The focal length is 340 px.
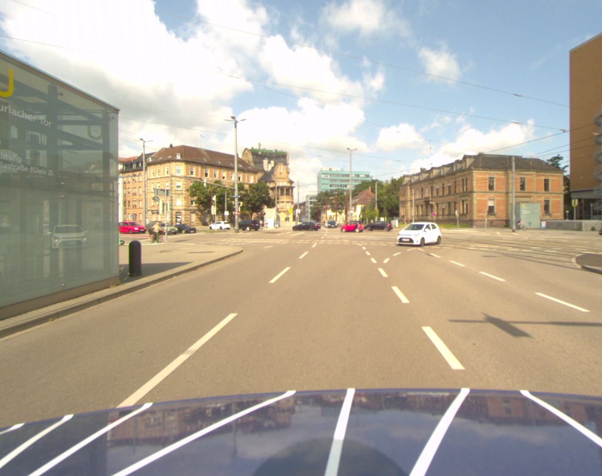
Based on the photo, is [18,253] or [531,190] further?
[531,190]

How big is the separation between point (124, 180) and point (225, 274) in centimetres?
404

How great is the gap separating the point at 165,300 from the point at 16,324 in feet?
7.96

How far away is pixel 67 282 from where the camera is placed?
738cm

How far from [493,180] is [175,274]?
5926cm

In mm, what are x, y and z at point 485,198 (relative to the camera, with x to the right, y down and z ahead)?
(33008, -6836, 55114)

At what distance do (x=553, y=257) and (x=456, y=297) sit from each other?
10136 mm

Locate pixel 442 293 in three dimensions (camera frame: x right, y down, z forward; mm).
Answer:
(3250, 1257, 7269)

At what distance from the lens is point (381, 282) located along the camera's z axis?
8684 millimetres

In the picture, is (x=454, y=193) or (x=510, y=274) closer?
(x=510, y=274)

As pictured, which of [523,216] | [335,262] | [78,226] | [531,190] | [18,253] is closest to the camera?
[18,253]

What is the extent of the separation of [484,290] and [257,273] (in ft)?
22.8

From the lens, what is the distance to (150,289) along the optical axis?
9.44m

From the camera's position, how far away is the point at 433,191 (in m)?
73.1

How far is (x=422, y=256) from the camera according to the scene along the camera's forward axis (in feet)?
47.9

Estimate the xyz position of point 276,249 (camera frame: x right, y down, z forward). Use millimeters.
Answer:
(-1205, 646, 20979)

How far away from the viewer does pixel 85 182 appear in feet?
25.5

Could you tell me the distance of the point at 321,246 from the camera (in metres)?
21.5

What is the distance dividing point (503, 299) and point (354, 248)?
12903mm

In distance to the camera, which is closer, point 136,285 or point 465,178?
point 136,285

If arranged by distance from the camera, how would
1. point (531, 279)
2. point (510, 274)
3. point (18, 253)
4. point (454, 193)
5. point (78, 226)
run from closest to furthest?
point (18, 253), point (78, 226), point (531, 279), point (510, 274), point (454, 193)

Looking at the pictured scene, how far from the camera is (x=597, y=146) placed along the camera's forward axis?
2271 inches

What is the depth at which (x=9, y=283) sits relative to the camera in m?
6.23
